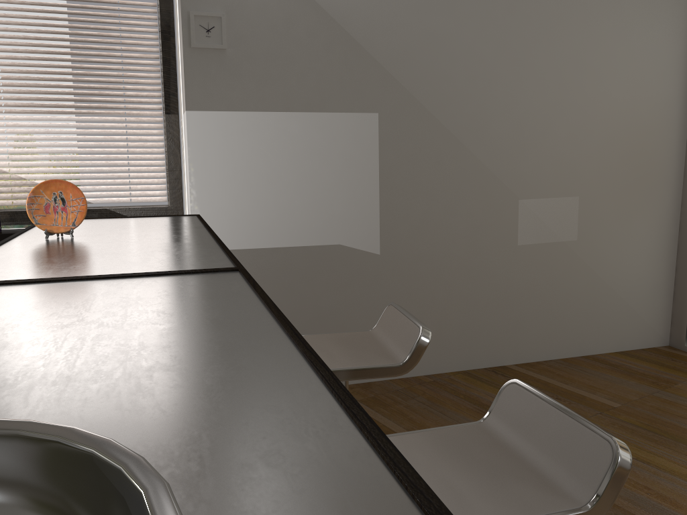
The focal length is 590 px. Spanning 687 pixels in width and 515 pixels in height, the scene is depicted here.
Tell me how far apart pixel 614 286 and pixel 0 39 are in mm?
12866

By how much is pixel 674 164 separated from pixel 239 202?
3.07 metres

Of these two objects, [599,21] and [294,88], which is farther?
[599,21]

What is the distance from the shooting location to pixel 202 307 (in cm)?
103

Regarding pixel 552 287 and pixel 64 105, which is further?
pixel 552 287

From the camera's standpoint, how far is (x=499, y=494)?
45.2 inches

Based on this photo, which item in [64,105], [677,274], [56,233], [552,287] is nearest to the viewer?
[56,233]

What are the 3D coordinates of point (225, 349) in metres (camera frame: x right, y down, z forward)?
(-0.16, 0.12, 0.80)

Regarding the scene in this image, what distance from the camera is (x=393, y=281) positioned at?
12.1 ft

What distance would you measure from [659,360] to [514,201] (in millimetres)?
1543

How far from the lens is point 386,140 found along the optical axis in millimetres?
3530

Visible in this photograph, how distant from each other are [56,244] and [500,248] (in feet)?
9.20

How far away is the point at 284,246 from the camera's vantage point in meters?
3.44

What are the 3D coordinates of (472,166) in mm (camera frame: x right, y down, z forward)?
(809, -569, 3726)

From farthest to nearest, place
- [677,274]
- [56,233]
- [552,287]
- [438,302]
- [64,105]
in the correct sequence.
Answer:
[677,274]
[552,287]
[438,302]
[64,105]
[56,233]

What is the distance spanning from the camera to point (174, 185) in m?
3.46

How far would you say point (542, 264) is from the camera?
3.99m

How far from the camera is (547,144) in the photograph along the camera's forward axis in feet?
12.7

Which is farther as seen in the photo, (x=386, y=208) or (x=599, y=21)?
(x=599, y=21)

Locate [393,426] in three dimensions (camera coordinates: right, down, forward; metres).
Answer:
(0.26, 0.88, 3.12)

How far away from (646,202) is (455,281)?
5.09 ft

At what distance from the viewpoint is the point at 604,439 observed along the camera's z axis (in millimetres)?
1150

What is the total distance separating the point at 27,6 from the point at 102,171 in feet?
38.9
